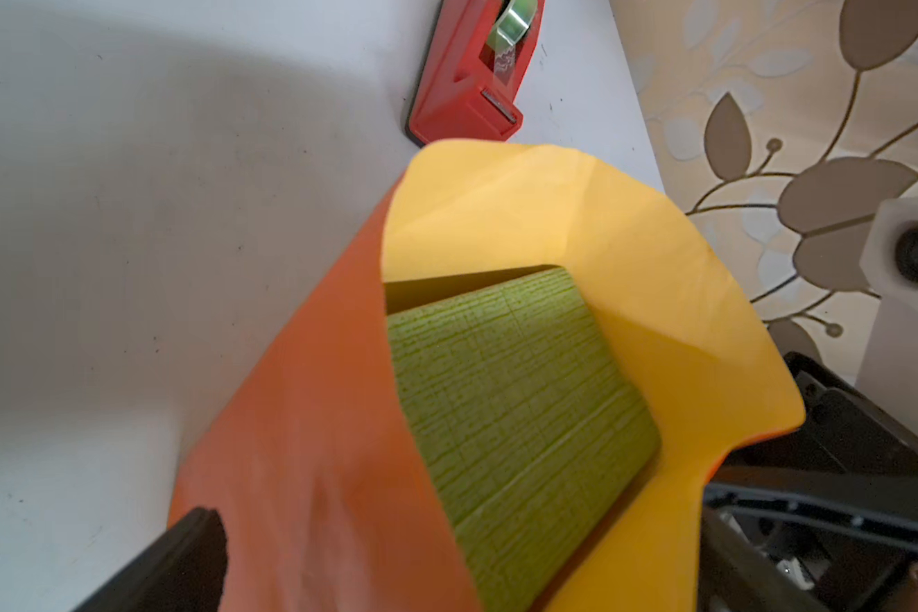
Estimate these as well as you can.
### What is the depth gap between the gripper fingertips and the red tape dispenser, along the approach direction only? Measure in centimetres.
About 29.4 cm

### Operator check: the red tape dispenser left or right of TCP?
Right

